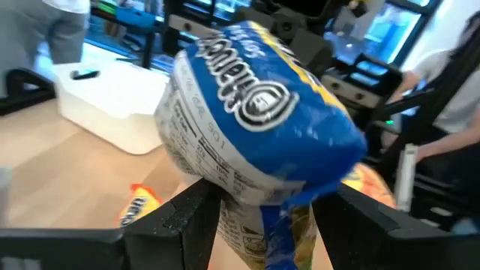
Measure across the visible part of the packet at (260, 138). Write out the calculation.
Physical size ≈ 8.4 cm
Opposite edges: (196, 40), (313, 218)
Size in pixels = √((313 - 196)² + (218 - 40)²) = 213 px
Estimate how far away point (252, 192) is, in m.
0.08
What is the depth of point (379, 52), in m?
2.77
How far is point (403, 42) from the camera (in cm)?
262.7
